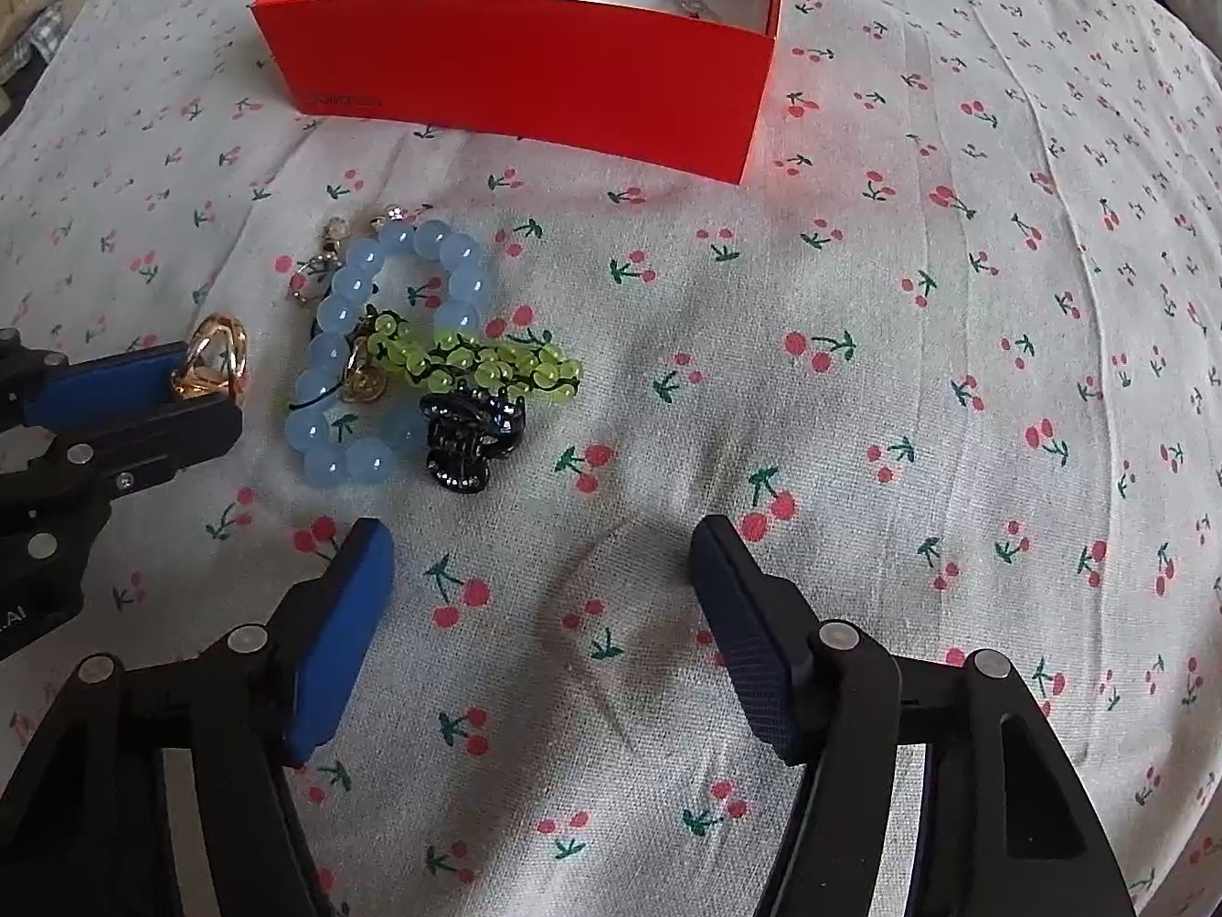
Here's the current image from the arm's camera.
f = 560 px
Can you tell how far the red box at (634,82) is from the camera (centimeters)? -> 14.1 centimeters
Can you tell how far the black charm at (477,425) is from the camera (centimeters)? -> 12.0 centimeters
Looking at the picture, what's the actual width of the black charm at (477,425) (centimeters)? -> 2.1 centimeters
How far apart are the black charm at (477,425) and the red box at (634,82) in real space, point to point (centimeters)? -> 10.4 centimeters
